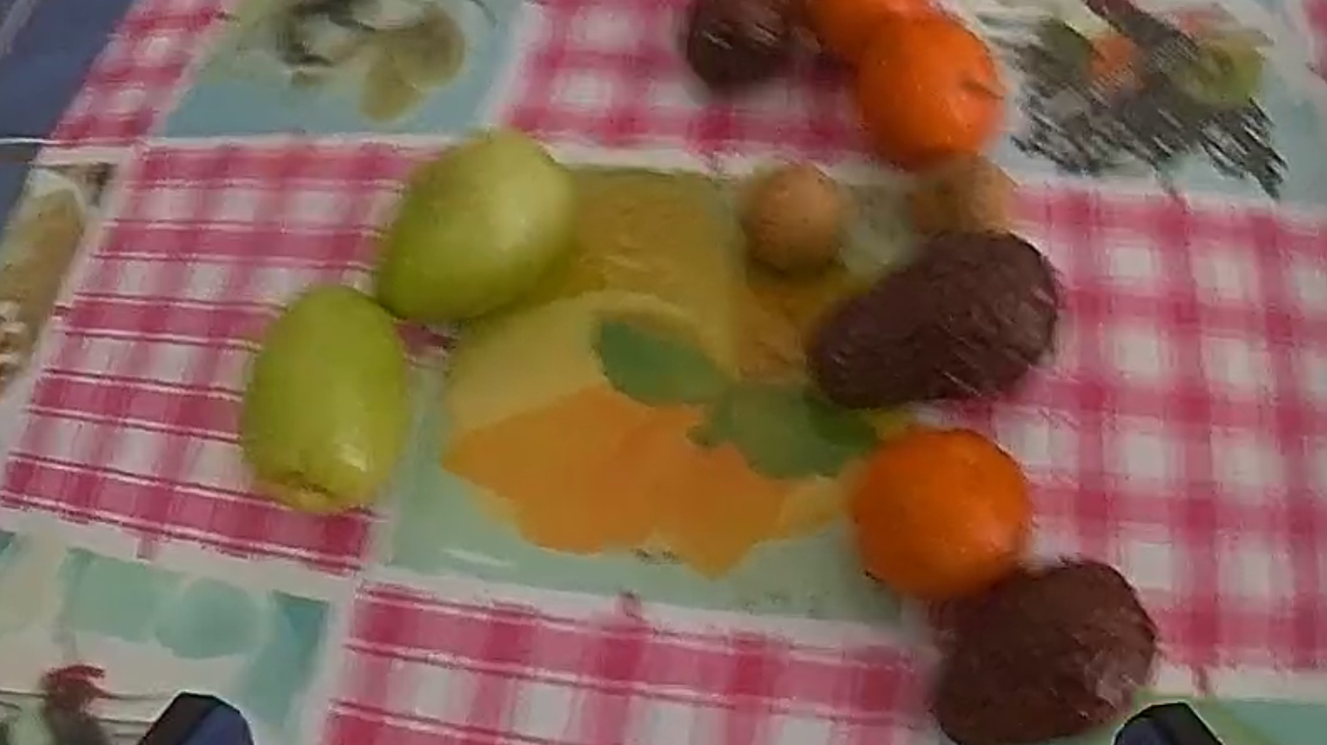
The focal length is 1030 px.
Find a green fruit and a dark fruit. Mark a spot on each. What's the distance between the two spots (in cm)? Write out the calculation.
Green fruit: pixel (324, 421), depth ≈ 20.1 cm
Dark fruit: pixel (957, 322), depth ≈ 20.1 cm
Gap across the image ≈ 13.0 cm
Depth gap = 20.1 − 20.1 = 0.0 cm
Straight-line distance = √(gap across the image² + depth gap²) = √(13.0² + 0.0²) = 13.0 cm
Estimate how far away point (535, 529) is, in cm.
21.9
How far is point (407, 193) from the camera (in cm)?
22.6
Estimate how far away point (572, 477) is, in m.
0.224
